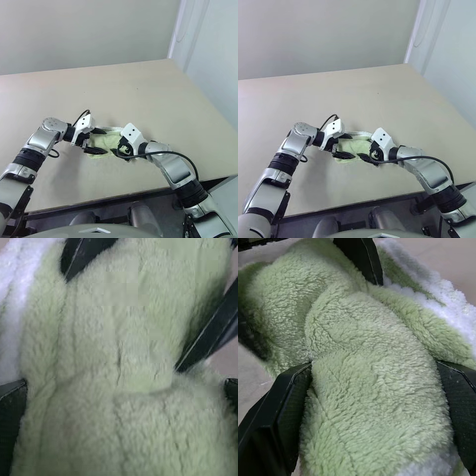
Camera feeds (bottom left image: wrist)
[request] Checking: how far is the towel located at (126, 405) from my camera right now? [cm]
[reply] Roughly 8.0 cm.
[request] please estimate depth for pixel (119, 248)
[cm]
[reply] Its depth is about 12.6 cm.
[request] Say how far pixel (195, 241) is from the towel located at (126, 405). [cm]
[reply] 8.0 cm
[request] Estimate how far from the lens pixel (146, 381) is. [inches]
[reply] 3.5 in, roughly.
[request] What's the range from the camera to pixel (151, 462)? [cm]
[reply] Around 6.9 cm.
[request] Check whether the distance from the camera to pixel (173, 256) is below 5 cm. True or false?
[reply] False.
